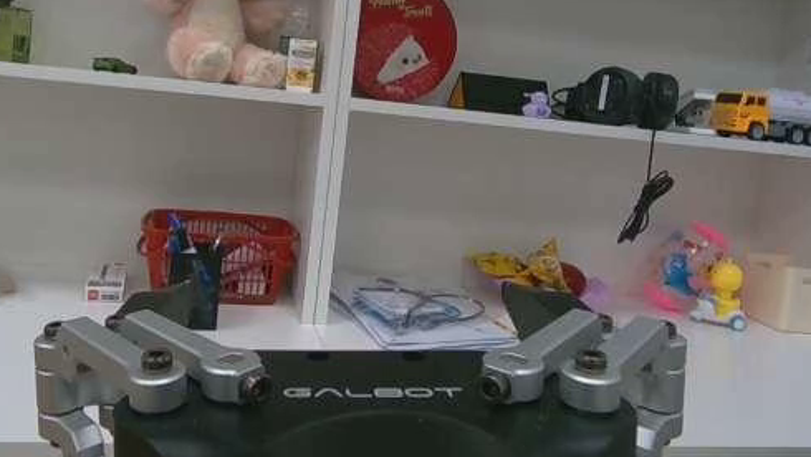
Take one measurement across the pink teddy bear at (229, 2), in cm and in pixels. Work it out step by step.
Physical size ≈ 20.2 cm
Edges: (145, 1), (281, 4)
Size in pixels = √((281 − 145)² + (4 − 1)²) = 136 px
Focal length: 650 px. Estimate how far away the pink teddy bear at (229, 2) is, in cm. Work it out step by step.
Depth = focal length × physical size / size in pixels = 650 × 20.2 / 136 = 96.5 cm
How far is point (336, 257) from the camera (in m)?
1.141
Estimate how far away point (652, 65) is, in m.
1.198
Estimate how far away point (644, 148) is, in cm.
115.1
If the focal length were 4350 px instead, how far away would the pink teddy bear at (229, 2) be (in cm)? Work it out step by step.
Depth = focal length × physical size / size in pixels = 4350 × 20.2 / 136 = 646.1 cm
